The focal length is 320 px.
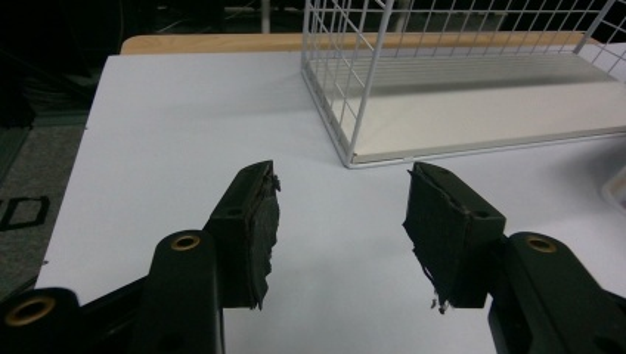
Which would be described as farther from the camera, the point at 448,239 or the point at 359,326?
the point at 359,326

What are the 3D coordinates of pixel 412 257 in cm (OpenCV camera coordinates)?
(6.6, 5.3, 21.2)

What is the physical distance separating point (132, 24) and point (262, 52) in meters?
1.214

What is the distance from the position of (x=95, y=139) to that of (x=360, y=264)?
23.2 cm

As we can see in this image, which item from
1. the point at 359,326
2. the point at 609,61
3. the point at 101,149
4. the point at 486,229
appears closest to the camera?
the point at 486,229

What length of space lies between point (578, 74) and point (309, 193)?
1.305 feet

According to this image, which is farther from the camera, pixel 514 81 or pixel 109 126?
pixel 514 81

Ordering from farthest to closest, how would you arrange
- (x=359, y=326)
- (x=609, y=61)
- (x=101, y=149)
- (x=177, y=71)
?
(x=609, y=61)
(x=177, y=71)
(x=101, y=149)
(x=359, y=326)

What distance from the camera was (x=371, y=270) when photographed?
20.3 cm

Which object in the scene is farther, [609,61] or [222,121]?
[609,61]

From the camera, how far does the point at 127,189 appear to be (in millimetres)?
228

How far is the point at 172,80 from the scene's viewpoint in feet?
1.070

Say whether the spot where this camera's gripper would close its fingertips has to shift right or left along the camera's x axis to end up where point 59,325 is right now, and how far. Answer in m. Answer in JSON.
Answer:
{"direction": "left", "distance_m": 0.052}

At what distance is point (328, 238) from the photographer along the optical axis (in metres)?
0.216

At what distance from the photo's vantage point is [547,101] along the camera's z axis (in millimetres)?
347

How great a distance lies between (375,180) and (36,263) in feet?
3.537

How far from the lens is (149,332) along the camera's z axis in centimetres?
5.0

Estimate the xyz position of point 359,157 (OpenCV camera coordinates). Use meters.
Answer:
(0.037, -0.016, 0.258)

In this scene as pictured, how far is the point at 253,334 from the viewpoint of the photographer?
0.559 ft

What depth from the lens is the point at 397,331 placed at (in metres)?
0.179

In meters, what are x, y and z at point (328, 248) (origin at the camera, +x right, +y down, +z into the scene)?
(0.010, 0.047, 0.211)

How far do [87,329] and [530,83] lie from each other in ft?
1.478

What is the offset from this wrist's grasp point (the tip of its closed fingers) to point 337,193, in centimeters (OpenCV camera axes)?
(0.9, 0.5, 13.0)

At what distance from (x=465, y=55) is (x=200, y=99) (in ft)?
1.077

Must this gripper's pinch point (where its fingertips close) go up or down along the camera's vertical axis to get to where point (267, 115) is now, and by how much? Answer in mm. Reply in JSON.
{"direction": "up", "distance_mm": 65}

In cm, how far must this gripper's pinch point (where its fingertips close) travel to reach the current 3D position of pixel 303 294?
9.8

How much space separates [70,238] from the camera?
0.198 metres
